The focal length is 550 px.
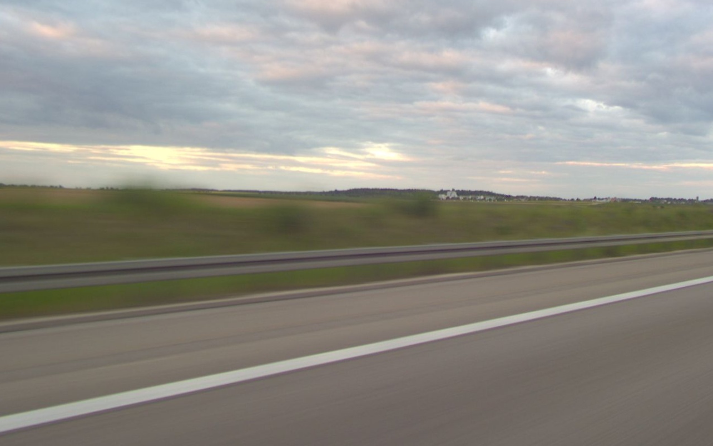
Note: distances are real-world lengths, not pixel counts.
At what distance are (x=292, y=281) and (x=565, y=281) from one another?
18.2ft

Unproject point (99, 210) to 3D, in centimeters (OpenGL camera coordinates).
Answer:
(-502, 24, -1107)

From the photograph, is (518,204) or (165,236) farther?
(518,204)

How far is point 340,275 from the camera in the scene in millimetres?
10752

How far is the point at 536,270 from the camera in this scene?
13.1 m

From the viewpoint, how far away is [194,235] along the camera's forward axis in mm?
11115

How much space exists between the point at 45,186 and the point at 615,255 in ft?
48.7

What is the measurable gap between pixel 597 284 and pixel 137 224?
30.1 feet

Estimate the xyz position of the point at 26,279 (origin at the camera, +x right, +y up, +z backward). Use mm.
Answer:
(-4073, -663, -7045)

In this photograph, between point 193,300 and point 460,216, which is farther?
point 460,216

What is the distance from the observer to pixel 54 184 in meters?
10.6

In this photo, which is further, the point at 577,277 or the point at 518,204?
the point at 518,204

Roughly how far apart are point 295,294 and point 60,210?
15.7 feet

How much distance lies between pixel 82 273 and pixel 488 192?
15061mm

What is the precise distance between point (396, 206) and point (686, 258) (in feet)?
29.0

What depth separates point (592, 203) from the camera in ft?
71.4

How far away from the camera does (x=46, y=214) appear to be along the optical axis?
10427 mm

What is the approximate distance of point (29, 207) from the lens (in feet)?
33.7

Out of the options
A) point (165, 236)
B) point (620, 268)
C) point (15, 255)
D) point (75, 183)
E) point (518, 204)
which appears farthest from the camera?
point (518, 204)

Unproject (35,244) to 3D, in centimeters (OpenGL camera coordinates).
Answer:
(-549, -34, -974)

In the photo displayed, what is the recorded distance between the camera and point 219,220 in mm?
12103

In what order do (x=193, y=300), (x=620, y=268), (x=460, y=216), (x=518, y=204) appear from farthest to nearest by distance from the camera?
(x=518, y=204), (x=460, y=216), (x=620, y=268), (x=193, y=300)

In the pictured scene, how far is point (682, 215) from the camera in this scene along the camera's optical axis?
26652 millimetres
